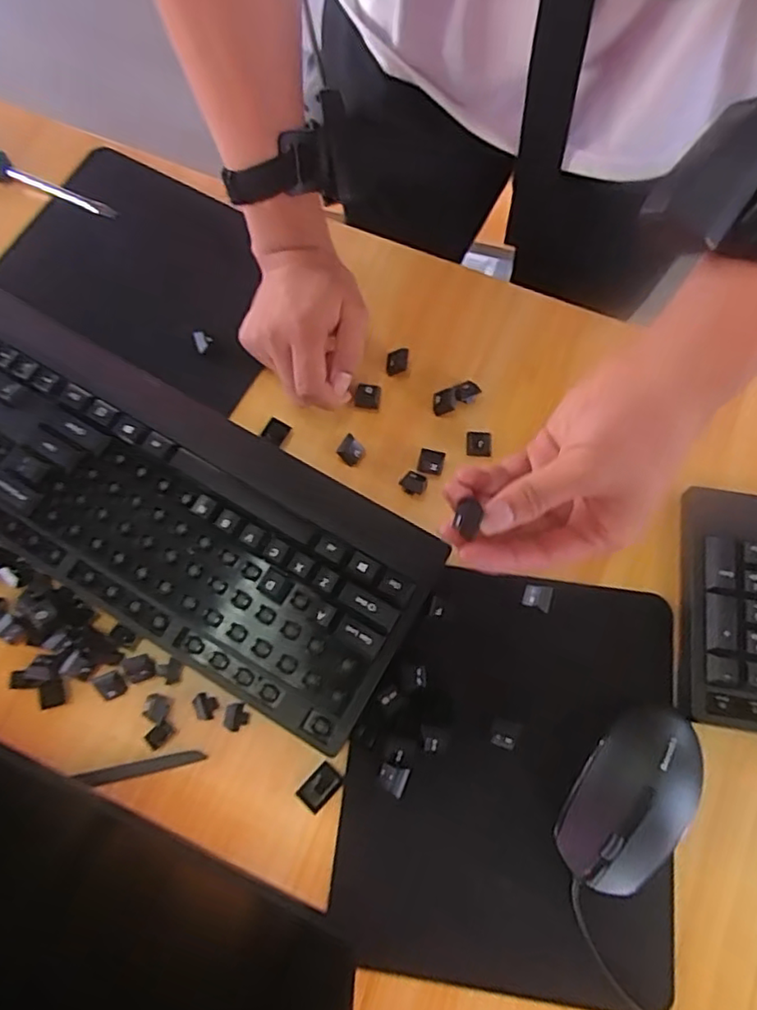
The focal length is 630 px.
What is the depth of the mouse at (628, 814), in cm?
36.8
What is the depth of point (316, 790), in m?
0.384
